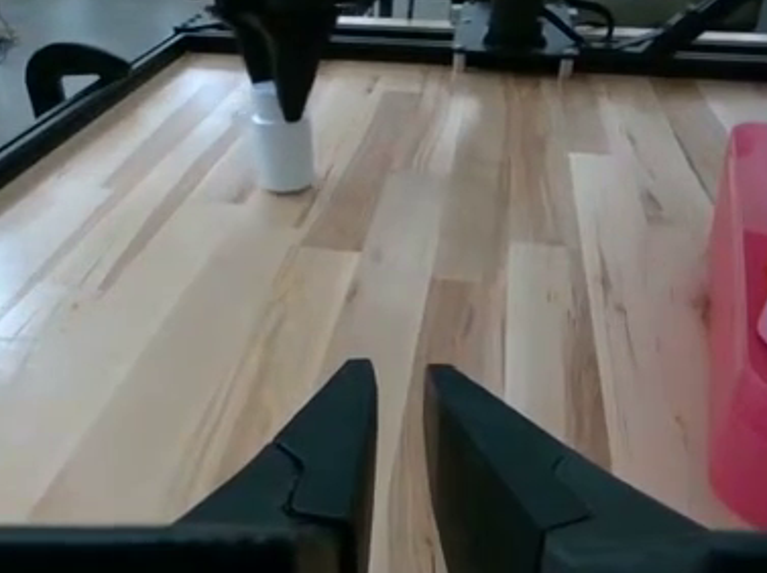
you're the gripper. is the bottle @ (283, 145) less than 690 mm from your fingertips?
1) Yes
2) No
1)
